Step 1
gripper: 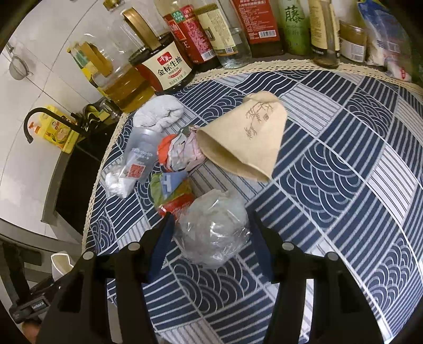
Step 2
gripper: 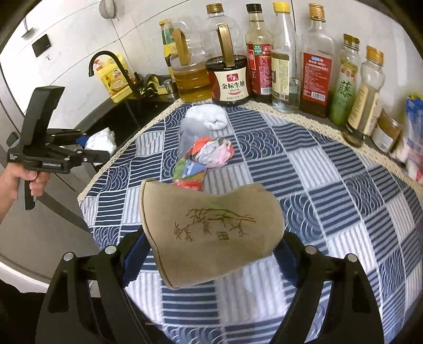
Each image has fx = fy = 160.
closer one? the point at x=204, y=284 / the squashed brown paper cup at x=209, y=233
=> The squashed brown paper cup at x=209, y=233 is nearer.
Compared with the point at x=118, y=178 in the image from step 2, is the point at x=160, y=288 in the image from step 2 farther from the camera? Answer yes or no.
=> No
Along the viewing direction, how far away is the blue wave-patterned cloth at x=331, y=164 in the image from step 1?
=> The blue wave-patterned cloth at x=331, y=164 in the image from step 1 sits about 133 millimetres away.
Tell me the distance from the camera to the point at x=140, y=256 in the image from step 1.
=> Approximately 67 millimetres.
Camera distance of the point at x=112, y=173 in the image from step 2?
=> 316 millimetres.
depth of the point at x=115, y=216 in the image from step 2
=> Close to 247 millimetres.
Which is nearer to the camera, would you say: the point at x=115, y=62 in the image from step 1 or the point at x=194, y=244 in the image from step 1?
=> The point at x=194, y=244 in the image from step 1 is in front.
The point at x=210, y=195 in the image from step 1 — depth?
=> Close to 100 millimetres.
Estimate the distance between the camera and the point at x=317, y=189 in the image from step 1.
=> Roughly 132 millimetres.
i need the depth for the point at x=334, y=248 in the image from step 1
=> The camera is 104 millimetres from the point at x=334, y=248 in the image from step 1.
